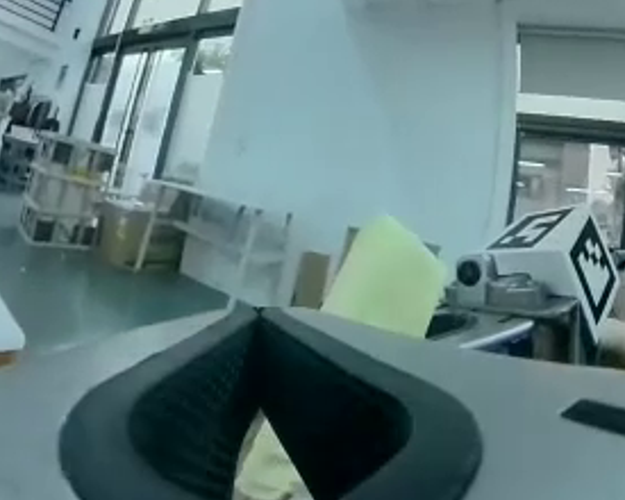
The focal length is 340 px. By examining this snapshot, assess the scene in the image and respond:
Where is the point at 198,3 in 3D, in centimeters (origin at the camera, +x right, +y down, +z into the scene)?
(-132.1, -292.6, 323.8)

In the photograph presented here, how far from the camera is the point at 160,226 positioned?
2.537 metres

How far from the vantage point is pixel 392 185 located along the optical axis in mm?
2213

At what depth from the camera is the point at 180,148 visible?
3.368 meters

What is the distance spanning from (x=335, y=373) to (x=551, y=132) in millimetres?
2582

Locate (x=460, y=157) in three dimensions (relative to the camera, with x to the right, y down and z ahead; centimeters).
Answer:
(92.3, -52.1, 203.9)

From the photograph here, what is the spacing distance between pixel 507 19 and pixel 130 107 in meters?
4.166

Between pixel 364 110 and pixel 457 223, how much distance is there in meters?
0.963

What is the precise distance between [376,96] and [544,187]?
1.279 meters

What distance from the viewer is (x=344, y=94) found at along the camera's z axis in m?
2.292

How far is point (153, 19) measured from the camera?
3.582 meters

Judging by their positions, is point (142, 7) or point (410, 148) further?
point (142, 7)

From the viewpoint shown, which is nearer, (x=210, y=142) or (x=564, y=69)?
(x=564, y=69)

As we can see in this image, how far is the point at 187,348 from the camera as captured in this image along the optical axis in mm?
85

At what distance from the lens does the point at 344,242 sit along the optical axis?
7.726ft

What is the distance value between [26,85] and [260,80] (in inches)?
170.77

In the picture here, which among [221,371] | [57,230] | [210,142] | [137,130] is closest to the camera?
[221,371]

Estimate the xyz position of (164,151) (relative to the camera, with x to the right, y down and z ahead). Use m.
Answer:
(-1.635, -1.043, 3.464)

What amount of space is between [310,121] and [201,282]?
149.2 centimetres

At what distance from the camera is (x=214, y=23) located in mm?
3075

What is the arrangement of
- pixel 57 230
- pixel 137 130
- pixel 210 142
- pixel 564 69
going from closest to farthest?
pixel 564 69
pixel 57 230
pixel 210 142
pixel 137 130

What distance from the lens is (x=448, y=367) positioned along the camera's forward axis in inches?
3.25

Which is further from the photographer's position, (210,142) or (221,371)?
(210,142)
